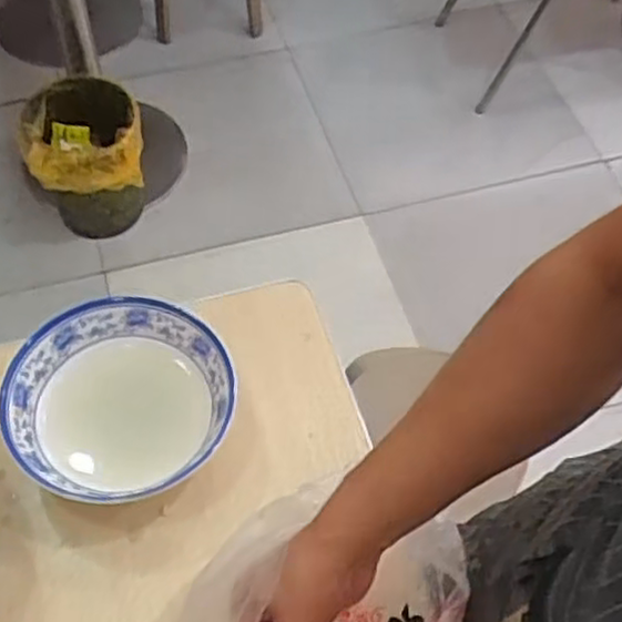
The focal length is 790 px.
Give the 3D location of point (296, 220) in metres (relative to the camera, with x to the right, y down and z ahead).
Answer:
(-0.039, -0.211, 1.907)

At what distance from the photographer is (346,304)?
6.102ft

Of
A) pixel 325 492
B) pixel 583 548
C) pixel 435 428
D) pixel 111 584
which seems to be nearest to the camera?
pixel 583 548

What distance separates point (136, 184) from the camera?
1.665 m

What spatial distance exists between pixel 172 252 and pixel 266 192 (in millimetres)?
286

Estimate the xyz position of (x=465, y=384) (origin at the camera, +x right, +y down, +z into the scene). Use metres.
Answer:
(0.087, 0.043, 0.452)

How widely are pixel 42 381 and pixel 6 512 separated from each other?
12.0 cm

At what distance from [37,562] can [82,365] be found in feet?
0.593

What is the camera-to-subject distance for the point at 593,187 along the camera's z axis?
1952 mm

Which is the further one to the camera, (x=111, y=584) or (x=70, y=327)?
(x=70, y=327)

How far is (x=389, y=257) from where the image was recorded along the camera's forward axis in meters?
1.872

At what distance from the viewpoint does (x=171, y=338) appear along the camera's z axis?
0.712m

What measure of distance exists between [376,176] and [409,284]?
30.4 centimetres

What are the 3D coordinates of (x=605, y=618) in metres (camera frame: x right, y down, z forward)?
(0.137, 0.144, 0.363)

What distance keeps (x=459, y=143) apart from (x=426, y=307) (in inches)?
18.65

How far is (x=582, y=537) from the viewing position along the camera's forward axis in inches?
16.58

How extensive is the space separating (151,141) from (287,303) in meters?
1.235

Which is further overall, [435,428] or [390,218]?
[390,218]

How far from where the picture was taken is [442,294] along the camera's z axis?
6.231 ft

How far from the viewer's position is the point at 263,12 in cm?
230.8

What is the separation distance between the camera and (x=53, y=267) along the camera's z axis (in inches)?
68.32

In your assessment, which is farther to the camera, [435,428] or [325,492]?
[325,492]

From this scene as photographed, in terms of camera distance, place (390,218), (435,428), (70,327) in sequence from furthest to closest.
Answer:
1. (390,218)
2. (70,327)
3. (435,428)
